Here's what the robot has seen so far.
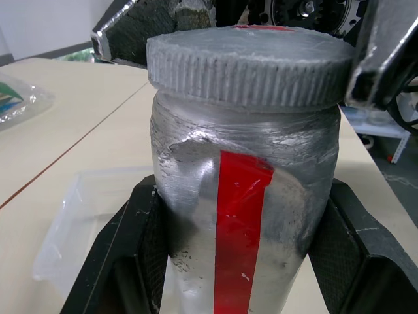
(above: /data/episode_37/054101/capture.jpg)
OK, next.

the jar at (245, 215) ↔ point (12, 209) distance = 24.1 centimeters
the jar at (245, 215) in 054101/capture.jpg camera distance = 6.2 centimeters
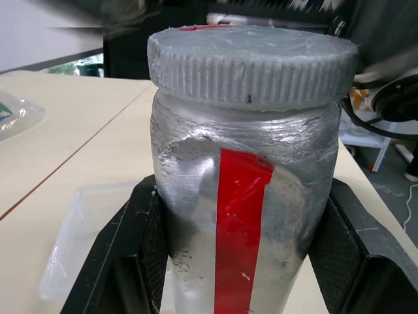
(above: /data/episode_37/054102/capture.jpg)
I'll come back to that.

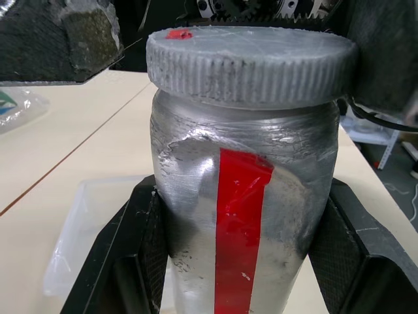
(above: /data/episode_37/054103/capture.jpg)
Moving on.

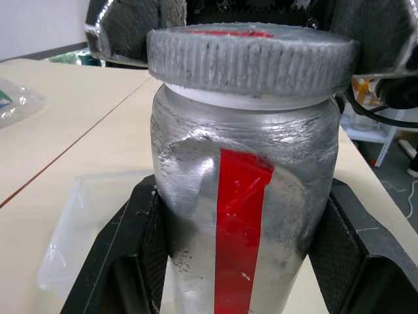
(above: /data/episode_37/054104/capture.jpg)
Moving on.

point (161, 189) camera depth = 7.0 centimeters
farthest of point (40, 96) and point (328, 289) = Point (40, 96)
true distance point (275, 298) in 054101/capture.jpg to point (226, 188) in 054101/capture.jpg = 4.6 centimeters
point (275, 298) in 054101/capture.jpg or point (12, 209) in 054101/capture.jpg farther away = Point (12, 209) in 054101/capture.jpg
